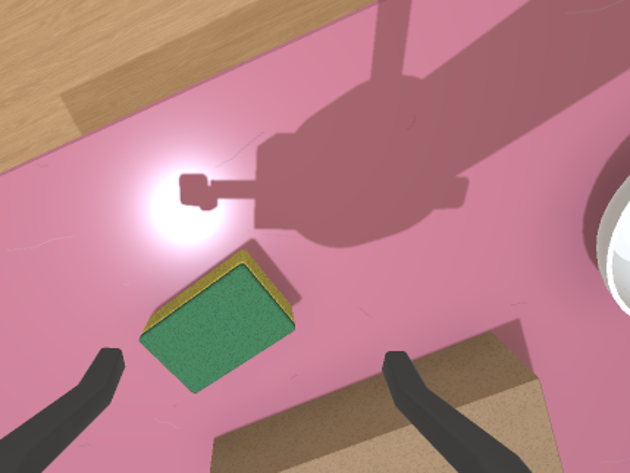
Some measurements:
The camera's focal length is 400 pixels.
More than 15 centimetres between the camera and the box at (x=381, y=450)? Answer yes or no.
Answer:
yes
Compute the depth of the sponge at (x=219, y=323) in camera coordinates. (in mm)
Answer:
248 millimetres
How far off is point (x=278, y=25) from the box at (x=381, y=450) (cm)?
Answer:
106.8 centimetres
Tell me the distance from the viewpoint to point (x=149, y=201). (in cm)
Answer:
24.9 centimetres
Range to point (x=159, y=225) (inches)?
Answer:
10.0 inches
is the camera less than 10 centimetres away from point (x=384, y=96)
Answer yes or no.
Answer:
no
